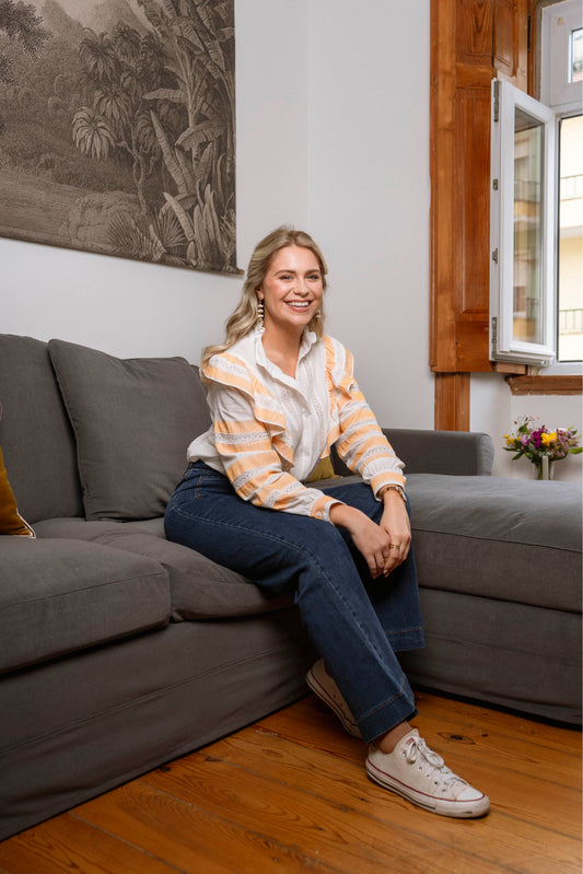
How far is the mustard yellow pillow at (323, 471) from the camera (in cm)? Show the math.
Edges: (307, 479), (334, 471)
Actual span ≈ 9.3 cm
Apparent span = √((334 − 307)² + (479 − 471)²) = 28 px
Focal length ≈ 770 px
Distance = focal length × actual span / apparent span = 770 × 9.3 / 28 = 255.8 cm
